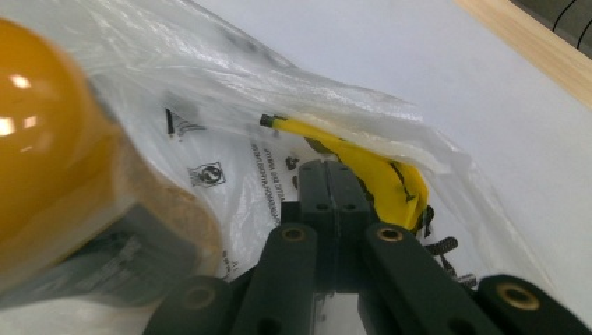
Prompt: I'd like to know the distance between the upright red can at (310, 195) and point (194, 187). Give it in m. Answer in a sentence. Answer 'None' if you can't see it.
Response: None

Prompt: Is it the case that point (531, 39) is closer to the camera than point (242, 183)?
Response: No.

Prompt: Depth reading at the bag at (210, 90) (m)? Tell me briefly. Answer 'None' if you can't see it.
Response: Maybe 0.200 m.

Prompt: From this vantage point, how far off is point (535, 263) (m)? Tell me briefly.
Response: 0.168 m from the camera.

